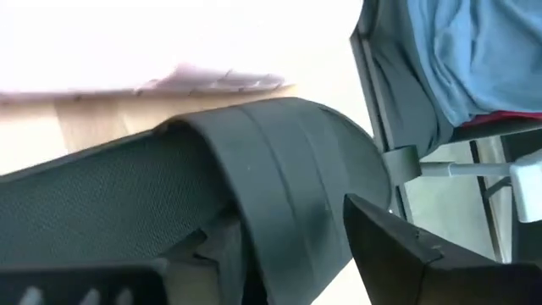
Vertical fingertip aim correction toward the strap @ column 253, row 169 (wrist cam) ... Up
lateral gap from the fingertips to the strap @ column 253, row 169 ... 1.6cm to the left
